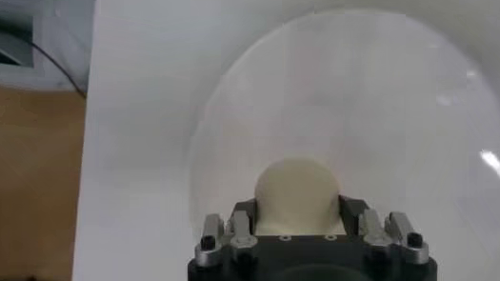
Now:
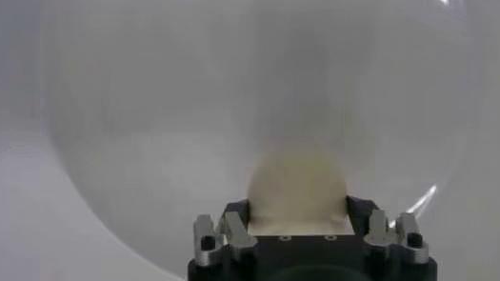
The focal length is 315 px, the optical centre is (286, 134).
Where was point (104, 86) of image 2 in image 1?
[232, 177]
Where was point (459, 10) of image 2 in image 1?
out of view
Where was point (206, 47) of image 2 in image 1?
[308, 152]
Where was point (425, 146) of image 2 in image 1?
[470, 242]
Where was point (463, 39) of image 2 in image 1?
out of view
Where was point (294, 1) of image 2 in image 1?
[377, 122]
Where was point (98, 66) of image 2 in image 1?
[230, 162]
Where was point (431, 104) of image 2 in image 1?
[478, 208]
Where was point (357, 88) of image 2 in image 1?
[419, 190]
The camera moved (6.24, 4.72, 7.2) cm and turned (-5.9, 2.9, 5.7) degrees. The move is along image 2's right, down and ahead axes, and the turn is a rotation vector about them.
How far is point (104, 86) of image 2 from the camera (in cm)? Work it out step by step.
In image 1: (232, 177)
Lens distortion: small
Without the rotation = (232, 177) rotated by (5.9, -2.9, -5.7) degrees = (219, 151)
Disparity in x = 219 − 104 = 115 px
Pixels from centre = 219 − 286 = -67 px
Depth = (focal length × move right − pixels from centre × move ahead) ÷ disparity = (315 × 6.24 − (-67) × 7.2) ÷ 115 = (1965.6 − (-482.4)) ÷ 115 = 2448 ÷ 115 = 21.3 cm
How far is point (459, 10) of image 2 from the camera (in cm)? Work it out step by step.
In image 1: out of view, so can't triangulate
Depth ≈ 23.6 cm
